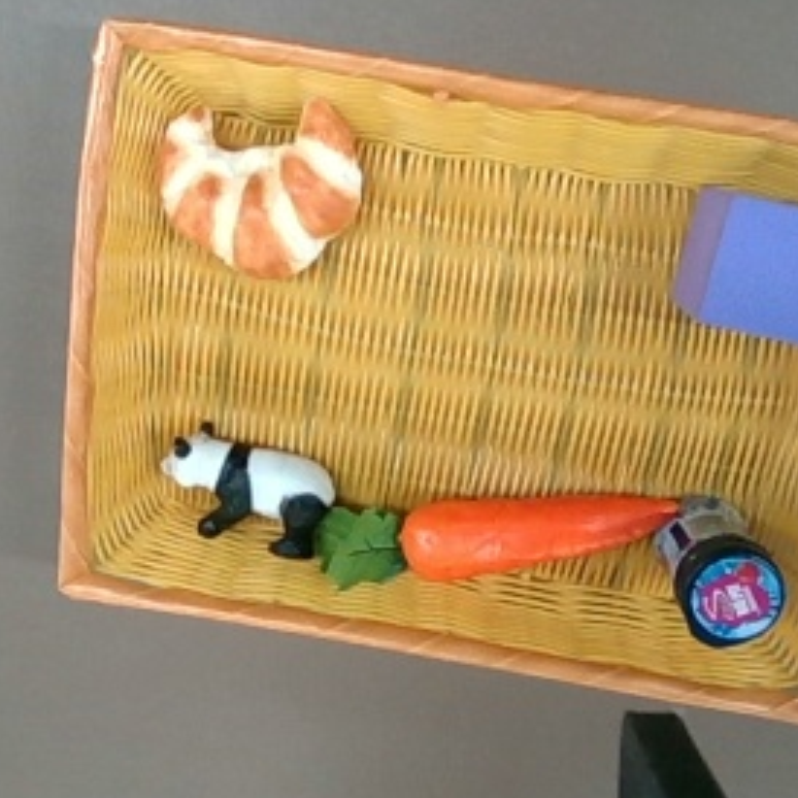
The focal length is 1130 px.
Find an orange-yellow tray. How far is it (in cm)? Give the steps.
Pixel: (80, 371)
Edges: (433, 656), (530, 85)
Size in pixels = sqrt((530 - 433)**2 + (656 - 85)**2) = 579 px
True size ~ 27.6 cm
Depth = focal length * true size / size in pixels = 1130 * 27.6 / 579 = 53.9 cm
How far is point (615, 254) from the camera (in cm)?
57.7
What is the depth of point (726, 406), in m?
0.584
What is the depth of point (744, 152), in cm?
52.5
